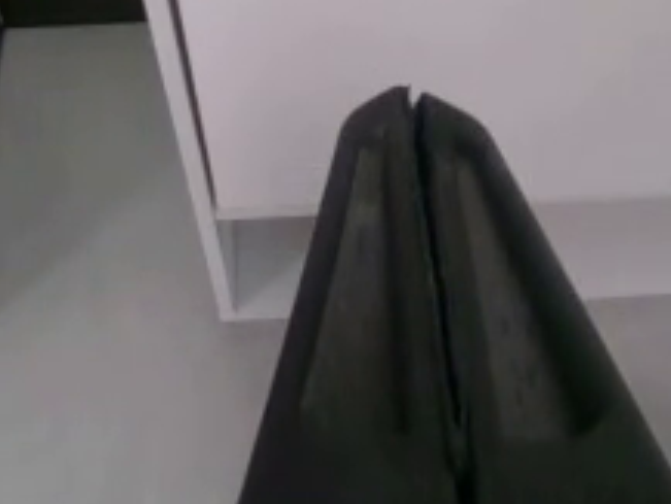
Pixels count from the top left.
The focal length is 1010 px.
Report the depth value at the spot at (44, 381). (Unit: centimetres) about 60.0 centimetres
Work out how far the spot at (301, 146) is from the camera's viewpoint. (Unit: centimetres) about 45.3 centimetres
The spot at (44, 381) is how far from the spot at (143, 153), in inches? about 6.5 inches
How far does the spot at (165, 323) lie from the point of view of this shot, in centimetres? about 62.0 centimetres
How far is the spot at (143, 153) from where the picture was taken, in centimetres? about 67.6 centimetres
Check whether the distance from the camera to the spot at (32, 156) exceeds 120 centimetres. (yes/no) no
